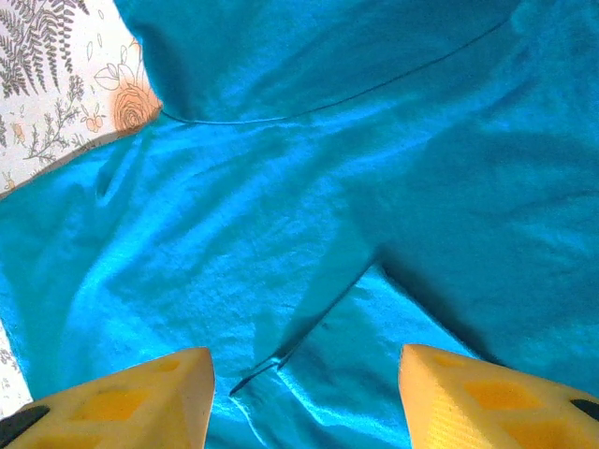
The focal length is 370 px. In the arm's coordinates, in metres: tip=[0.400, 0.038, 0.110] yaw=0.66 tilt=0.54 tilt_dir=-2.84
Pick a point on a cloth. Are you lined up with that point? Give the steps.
Cloth: at (408, 142)
Going straight down, the gripper lands at: (400, 256)
Gap right in the image ≈ 0.001 m
Gap up in the image ≈ 0.052 m
Image right, in the arm's axes = (cos(yaw), sin(yaw)) = (cos(0.66), sin(0.66)) = (0.790, 0.613)
Image up, in the arm's axes = (-sin(yaw), cos(yaw)) = (-0.613, 0.790)
Move = gap right * image right + gap up * image up = 0.001 * (0.790, 0.613) + 0.052 * (-0.613, 0.790) = (-0.031, 0.042) m
Target = tip + move = (0.400, 0.038) + (-0.031, 0.042) = (0.369, 0.080) m
Length of the move = sqrt((-0.031)^2 + 0.042^2) = 0.052 m
Lined up (within 0.02 m)? 0.052 >= 0.02, so no
